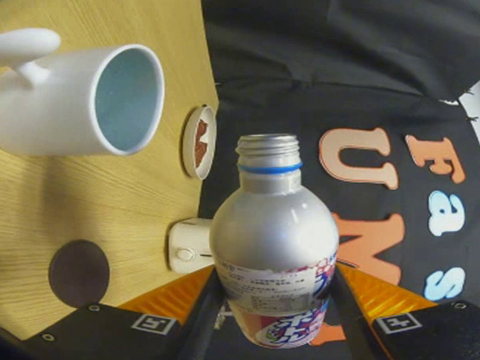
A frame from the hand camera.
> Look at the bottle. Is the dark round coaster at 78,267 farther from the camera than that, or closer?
farther
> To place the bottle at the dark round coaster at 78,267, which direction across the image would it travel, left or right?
left
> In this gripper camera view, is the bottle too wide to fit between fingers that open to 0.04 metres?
yes
